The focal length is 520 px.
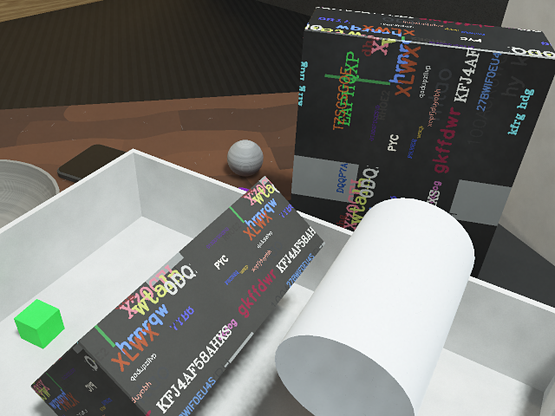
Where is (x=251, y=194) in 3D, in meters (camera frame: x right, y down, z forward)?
(-0.017, -0.009, 0.349)

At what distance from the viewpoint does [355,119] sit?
0.394 meters

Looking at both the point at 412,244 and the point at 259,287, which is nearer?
the point at 412,244

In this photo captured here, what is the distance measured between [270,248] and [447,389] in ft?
0.539

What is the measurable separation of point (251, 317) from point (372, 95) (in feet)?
0.604

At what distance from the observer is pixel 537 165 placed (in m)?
0.757

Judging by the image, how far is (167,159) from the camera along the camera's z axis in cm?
60.4

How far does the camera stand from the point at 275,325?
40.9cm

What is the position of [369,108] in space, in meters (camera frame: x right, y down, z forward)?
(0.068, -0.073, 0.387)

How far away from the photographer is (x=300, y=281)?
0.443 m

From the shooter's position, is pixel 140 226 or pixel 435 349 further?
pixel 140 226

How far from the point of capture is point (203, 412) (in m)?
0.347

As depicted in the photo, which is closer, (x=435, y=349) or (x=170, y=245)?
(x=435, y=349)

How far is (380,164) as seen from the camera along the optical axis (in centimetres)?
41.2

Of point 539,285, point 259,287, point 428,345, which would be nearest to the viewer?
point 428,345

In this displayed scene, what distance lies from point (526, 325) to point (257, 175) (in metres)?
0.323

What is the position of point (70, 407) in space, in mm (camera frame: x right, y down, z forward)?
(-117, 113, 296)

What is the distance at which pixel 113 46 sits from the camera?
8.304 ft

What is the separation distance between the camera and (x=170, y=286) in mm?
284

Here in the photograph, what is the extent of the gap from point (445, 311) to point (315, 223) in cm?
15.4

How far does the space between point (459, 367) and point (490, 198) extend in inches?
5.16

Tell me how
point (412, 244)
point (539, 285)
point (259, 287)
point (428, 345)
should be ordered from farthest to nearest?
point (539, 285) → point (259, 287) → point (412, 244) → point (428, 345)

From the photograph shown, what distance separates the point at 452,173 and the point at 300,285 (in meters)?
0.153
